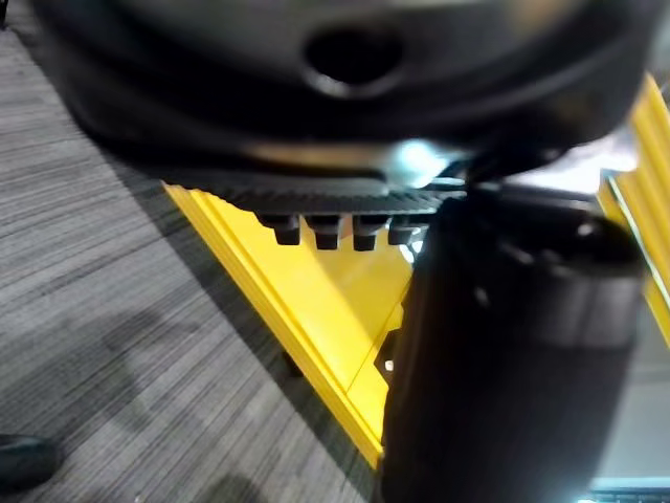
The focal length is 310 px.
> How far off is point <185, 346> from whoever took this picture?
61.9 centimetres.
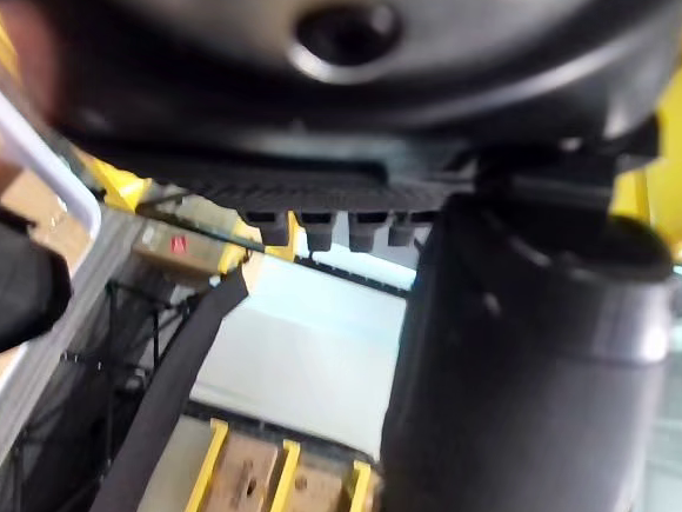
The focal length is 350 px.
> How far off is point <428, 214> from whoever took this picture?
10.7 centimetres.
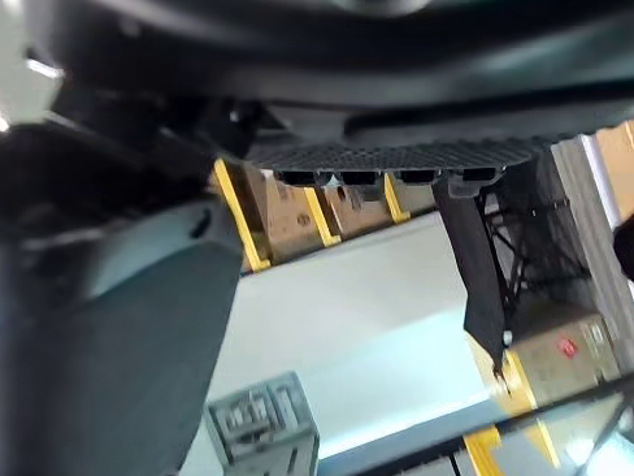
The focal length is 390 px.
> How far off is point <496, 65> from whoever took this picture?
4.6 centimetres.
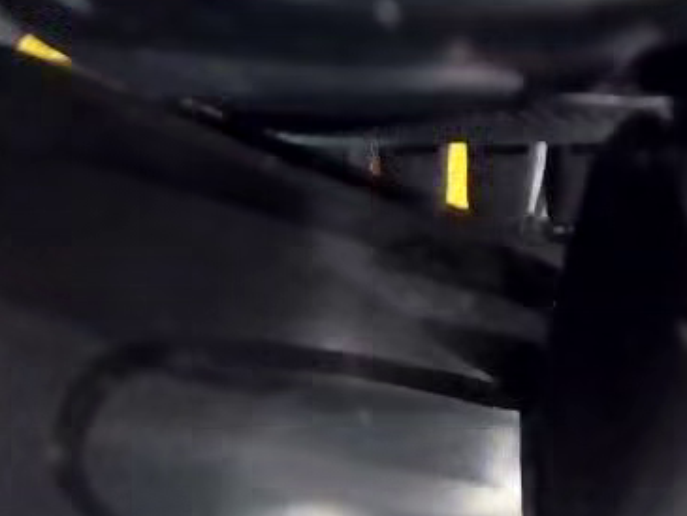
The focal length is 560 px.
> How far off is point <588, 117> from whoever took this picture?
6.2 centimetres.
